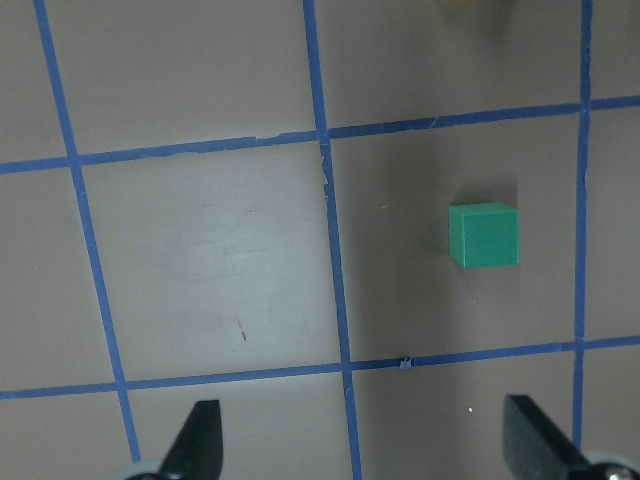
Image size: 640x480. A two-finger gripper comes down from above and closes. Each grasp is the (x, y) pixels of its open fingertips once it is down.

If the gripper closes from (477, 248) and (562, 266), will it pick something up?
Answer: No

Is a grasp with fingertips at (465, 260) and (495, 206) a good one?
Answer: No

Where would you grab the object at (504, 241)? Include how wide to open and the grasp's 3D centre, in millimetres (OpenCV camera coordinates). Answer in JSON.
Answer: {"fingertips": [[457, 274], [503, 190]], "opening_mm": 88, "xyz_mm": [147, -8, 432]}

